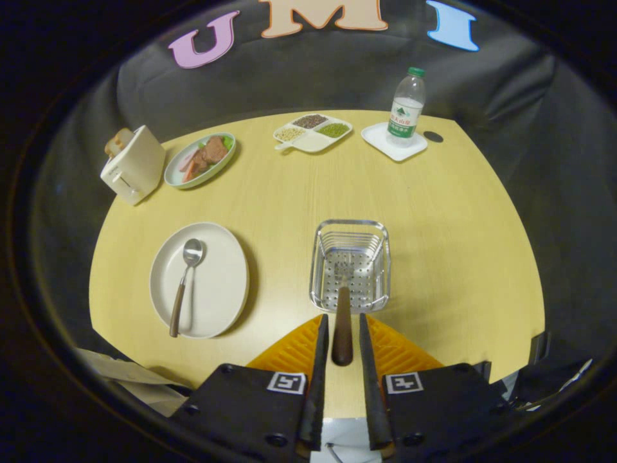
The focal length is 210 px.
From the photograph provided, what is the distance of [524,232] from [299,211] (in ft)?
1.567

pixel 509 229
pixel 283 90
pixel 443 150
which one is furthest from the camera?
pixel 283 90

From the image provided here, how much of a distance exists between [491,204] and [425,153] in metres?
0.200

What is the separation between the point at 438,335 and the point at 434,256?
145 mm

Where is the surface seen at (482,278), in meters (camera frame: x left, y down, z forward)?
(-0.283, 0.089, 0.251)

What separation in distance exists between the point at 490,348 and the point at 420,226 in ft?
0.922

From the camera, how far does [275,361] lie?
0.279ft

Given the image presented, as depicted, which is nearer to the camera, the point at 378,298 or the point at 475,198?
the point at 378,298

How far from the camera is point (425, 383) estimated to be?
1.94 inches

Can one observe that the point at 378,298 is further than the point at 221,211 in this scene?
No

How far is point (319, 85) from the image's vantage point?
51.4 cm

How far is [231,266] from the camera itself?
0.322 metres

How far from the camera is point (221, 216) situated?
1.271ft

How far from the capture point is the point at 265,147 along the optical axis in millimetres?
478

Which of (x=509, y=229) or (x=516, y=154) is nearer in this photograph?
(x=509, y=229)

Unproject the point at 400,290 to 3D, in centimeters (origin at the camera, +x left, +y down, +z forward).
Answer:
(-13.0, 9.9, 27.2)

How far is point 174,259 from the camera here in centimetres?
34.4

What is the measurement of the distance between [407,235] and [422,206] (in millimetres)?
75

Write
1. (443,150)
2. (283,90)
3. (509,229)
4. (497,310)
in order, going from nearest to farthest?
(497,310) < (509,229) < (443,150) < (283,90)

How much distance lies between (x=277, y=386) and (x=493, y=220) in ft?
1.478

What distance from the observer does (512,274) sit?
23.8 cm

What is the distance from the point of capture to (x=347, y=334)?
0.420 feet

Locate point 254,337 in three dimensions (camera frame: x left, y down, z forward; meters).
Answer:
(0.088, 0.178, 0.272)
